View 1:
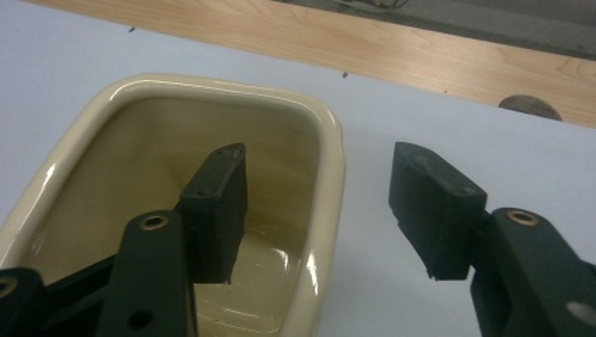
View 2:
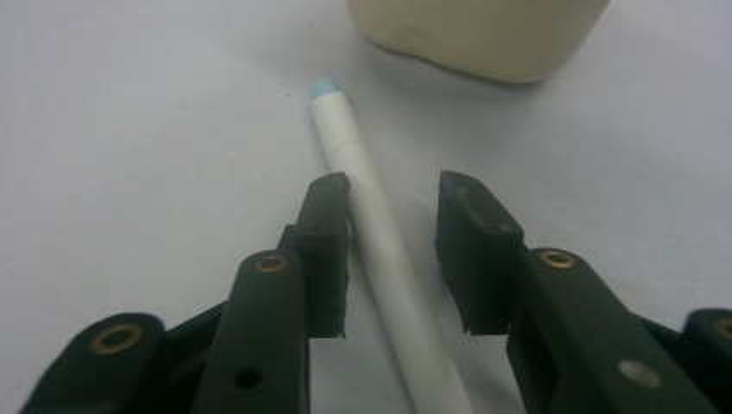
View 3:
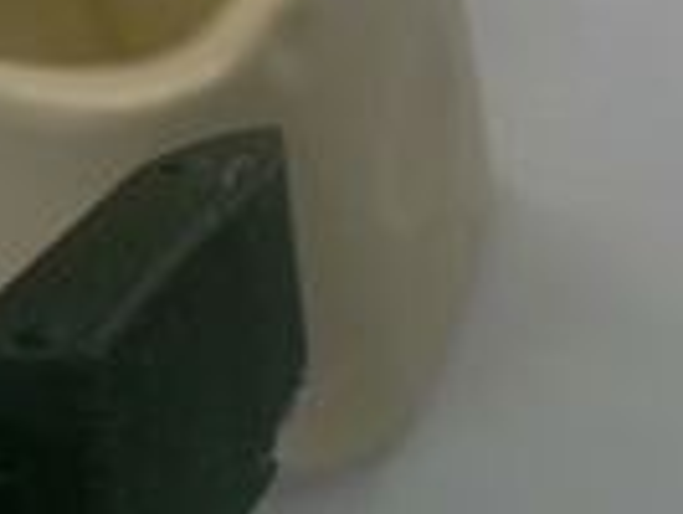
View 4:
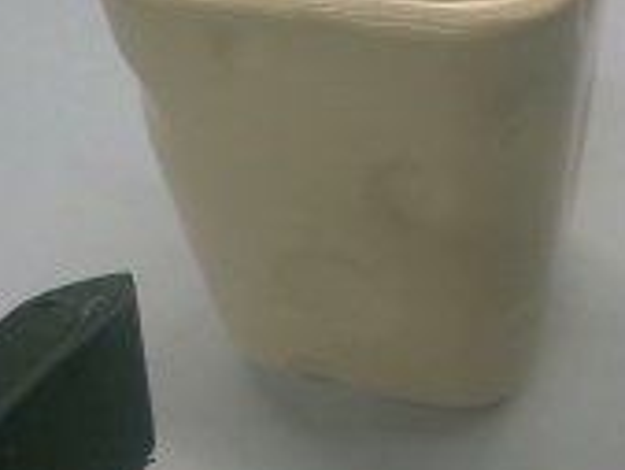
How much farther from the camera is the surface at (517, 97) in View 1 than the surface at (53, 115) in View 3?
12.4 cm.
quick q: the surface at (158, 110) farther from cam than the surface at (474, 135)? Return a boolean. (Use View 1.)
False
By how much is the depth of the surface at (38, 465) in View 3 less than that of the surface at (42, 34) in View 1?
20.0 cm.
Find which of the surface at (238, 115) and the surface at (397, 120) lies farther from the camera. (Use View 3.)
The surface at (397, 120).
